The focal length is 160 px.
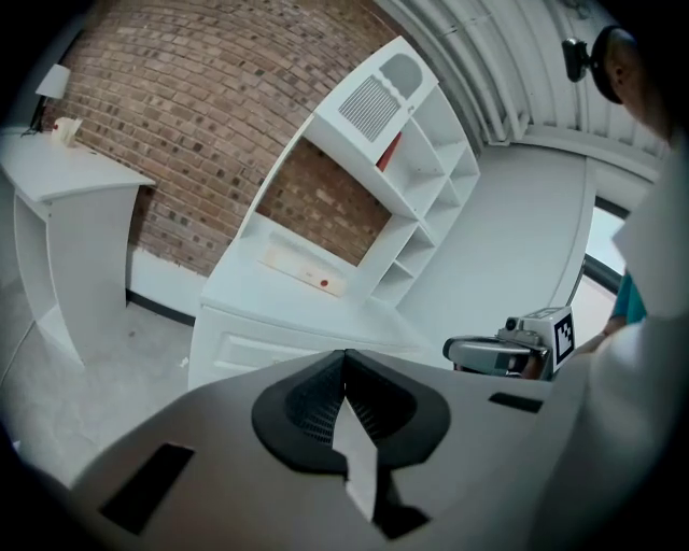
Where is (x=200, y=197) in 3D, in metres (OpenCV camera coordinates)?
(-0.690, -0.377, 0.602)

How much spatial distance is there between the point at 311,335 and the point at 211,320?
0.22 metres

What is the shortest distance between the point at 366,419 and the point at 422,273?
139.1cm

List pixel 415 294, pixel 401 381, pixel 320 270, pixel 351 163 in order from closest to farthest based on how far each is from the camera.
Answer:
pixel 401 381 → pixel 320 270 → pixel 351 163 → pixel 415 294

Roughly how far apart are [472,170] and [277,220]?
133.2 centimetres

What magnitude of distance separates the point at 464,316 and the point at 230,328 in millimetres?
1262

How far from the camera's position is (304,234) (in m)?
0.91

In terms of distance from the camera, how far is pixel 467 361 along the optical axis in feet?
0.47

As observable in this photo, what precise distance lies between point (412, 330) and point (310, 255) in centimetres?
68.7

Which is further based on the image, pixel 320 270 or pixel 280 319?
pixel 320 270

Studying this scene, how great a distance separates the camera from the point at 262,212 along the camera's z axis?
765 mm

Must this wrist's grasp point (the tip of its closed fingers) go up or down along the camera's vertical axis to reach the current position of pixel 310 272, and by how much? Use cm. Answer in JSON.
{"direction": "up", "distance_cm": 5.9}

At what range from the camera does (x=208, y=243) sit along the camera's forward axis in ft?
2.35

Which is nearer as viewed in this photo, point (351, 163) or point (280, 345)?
point (280, 345)

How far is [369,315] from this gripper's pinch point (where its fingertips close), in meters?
0.58

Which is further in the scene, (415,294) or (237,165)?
(415,294)

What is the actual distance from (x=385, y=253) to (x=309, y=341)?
2.279ft

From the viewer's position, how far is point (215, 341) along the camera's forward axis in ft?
0.90

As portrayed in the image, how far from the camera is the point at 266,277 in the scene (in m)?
0.43

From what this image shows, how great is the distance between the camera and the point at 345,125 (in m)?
0.45

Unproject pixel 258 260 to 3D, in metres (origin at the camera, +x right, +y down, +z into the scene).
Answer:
(-0.257, -0.042, 0.471)

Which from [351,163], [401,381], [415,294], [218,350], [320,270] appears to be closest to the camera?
[401,381]

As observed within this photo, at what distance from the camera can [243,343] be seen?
306 millimetres

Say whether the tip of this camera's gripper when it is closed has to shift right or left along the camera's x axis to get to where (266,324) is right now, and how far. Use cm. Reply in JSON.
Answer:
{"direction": "left", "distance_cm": 16.2}

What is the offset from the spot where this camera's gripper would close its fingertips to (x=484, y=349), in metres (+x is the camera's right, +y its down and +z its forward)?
(0.147, 0.028, 0.024)

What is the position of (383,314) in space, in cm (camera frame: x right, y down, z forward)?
(21.1, 20.5, 79.6)

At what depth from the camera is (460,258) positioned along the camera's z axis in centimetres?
108.5
